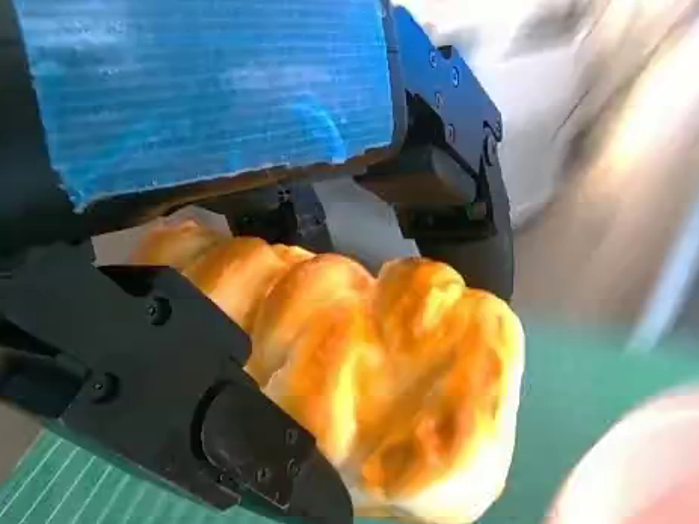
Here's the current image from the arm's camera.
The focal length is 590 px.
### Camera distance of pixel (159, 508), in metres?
around 0.266 metres

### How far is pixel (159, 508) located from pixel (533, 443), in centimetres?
around 18.9 centimetres

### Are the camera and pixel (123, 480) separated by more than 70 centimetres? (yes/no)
no

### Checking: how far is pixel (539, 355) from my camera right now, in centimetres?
around 37.8 centimetres

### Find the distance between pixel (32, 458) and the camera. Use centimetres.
around 28.4 centimetres

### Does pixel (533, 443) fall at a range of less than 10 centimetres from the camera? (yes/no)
no

